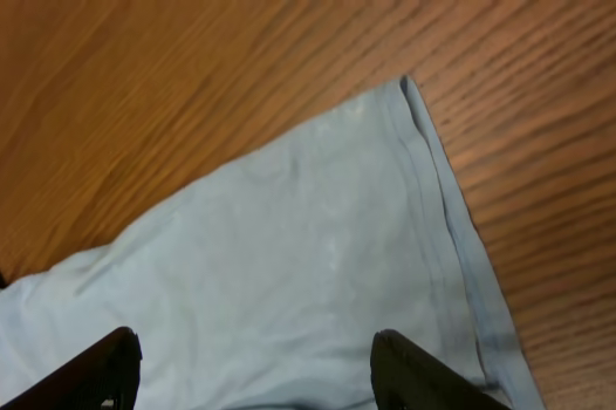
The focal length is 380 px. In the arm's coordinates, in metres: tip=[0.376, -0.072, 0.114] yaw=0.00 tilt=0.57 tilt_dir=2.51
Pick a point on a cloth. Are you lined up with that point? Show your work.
Cloth: at (313, 250)
Going straight down, the gripper lands at: (359, 253)
Error right in the picture ≈ -0.026 m
Error up in the picture ≈ -0.001 m
Picture right, in the arm's axes = (cos(yaw), sin(yaw)) = (cos(0.00), sin(0.00)) = (1.000, 0.000)
Picture up, in the arm's axes = (-sin(yaw), cos(yaw)) = (0.000, 1.000)
Move = error right × picture right + error up × picture up = -0.026 × (1.000, 0.000) + (-0.001) × (0.000, 1.000) = (-0.026, -0.001) m
Target = tip + move = (0.376, -0.072) + (-0.026, -0.001) = (0.350, -0.073) m
Length of the move = √((-0.026)² + (-0.001)²) = 0.026 m
Lined up (within 0.02 m)? 0.026 ≥ 0.02, so no
